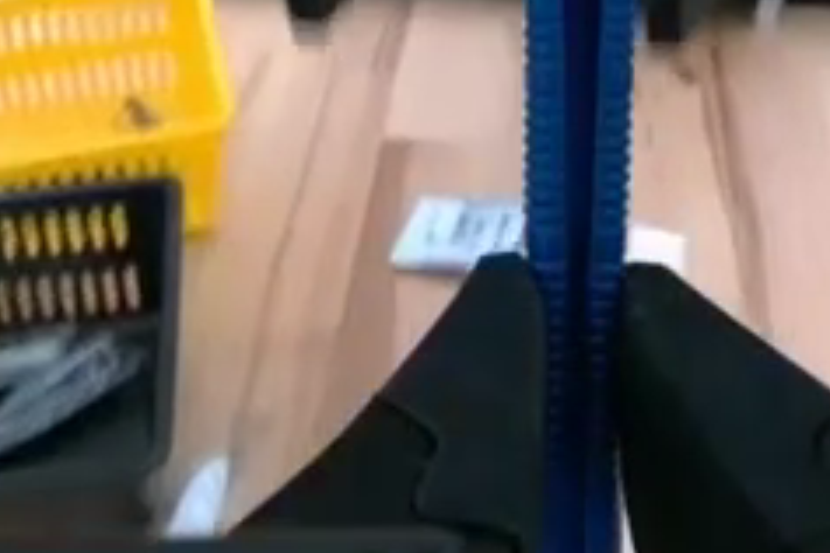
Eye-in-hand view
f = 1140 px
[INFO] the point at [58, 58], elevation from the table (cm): 2.5
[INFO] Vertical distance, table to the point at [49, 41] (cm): 3.2
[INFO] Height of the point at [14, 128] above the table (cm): 0.0
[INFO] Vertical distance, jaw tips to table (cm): 20.6
